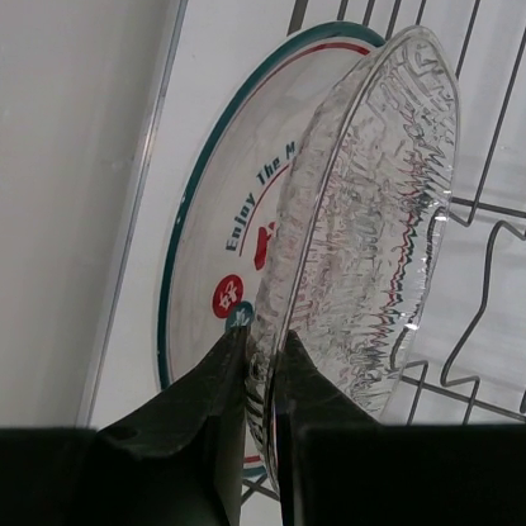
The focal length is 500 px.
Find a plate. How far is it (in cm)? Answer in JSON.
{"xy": [223, 227], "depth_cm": 18.0}
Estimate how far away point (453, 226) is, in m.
0.303
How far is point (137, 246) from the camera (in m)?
0.387
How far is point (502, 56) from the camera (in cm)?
29.4
